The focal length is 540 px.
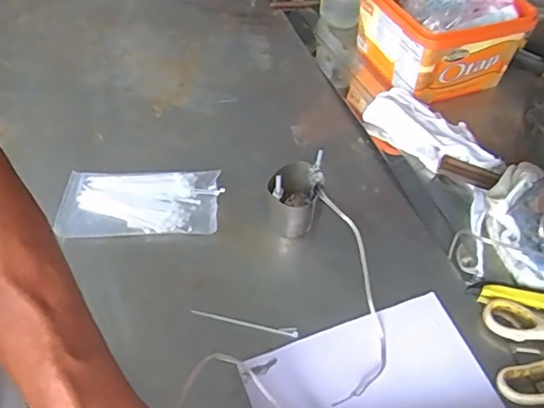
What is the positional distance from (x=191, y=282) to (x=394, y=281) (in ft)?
0.652

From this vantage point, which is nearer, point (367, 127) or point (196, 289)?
point (196, 289)

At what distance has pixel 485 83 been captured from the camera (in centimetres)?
73.1

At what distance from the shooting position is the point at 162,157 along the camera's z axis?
25.33 inches

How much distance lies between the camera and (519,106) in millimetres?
728

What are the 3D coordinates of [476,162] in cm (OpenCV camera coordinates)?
(24.3, -4.9, 62.4)

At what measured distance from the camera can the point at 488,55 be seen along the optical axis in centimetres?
67.4

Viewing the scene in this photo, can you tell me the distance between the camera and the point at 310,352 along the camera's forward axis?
48.7 cm

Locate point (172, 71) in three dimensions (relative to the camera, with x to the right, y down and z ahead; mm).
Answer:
(-141, -188, 761)

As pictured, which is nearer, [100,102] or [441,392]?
[441,392]

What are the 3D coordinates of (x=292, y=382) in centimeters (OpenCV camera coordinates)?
(1.8, 15.0, 47.3)

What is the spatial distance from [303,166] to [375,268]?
0.129m

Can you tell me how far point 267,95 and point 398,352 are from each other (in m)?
0.393

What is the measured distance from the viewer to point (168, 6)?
0.887 metres

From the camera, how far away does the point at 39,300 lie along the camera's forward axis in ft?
1.021

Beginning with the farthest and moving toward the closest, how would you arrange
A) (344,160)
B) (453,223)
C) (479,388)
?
(344,160) → (453,223) → (479,388)

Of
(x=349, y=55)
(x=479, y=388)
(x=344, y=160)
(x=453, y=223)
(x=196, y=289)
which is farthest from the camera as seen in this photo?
(x=349, y=55)

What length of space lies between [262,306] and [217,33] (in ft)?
1.586

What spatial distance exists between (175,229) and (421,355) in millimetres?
270

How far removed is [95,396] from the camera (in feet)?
1.003

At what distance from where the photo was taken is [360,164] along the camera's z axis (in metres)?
0.647

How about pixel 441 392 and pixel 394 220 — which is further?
pixel 394 220

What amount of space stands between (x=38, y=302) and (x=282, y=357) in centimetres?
23.7
